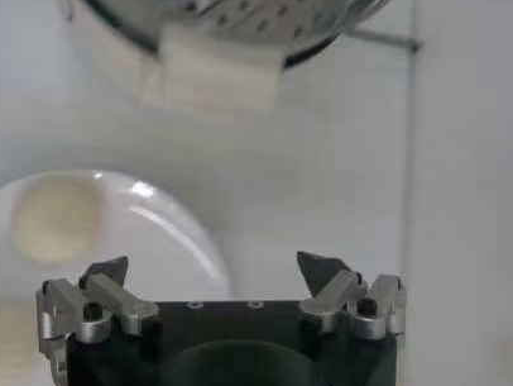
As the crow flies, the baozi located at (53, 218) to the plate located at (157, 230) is 10.4 centimeters.
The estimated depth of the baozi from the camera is 40.9 centimeters.
